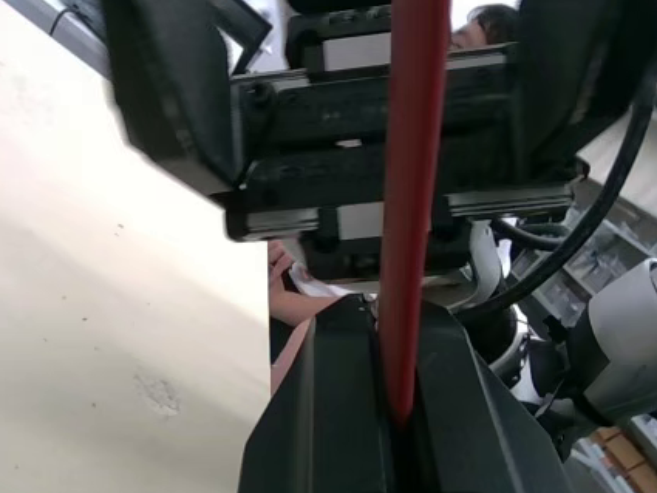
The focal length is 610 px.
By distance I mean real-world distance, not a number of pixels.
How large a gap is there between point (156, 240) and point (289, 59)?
257 mm

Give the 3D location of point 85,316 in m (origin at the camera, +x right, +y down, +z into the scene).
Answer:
(-0.112, 0.032, 0.281)

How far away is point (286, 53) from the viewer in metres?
0.148

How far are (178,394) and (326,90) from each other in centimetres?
19.9

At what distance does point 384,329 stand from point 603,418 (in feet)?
0.944

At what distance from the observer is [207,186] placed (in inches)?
4.00

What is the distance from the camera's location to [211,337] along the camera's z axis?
34.0 centimetres

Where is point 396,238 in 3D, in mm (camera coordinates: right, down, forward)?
(7, -1, 59)

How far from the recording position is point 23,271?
275 mm

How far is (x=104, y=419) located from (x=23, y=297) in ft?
0.221

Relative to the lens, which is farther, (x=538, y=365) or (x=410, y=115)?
(x=538, y=365)

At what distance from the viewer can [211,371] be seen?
316 millimetres

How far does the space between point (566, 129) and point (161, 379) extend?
242 millimetres

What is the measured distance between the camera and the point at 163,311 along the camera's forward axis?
0.327 metres

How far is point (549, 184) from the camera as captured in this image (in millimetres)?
111

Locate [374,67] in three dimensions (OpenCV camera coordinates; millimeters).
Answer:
(10, -41, 138)

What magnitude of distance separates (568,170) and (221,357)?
0.265 m

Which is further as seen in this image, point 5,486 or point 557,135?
point 5,486

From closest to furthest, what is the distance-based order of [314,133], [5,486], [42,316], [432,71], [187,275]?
[432,71], [314,133], [5,486], [42,316], [187,275]

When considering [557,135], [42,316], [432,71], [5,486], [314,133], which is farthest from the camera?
[42,316]

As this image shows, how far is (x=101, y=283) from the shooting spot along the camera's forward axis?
0.307 metres

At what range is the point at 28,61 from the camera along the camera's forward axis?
45.0cm

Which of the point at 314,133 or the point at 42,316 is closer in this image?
the point at 314,133
